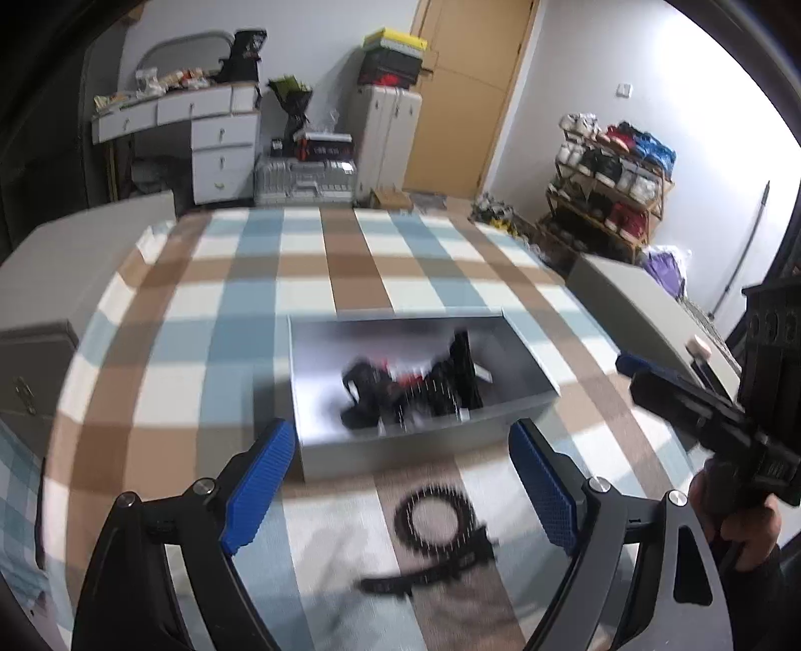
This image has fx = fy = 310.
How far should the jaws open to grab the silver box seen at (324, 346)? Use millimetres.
108

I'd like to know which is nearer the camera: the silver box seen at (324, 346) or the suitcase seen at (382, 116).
silver box

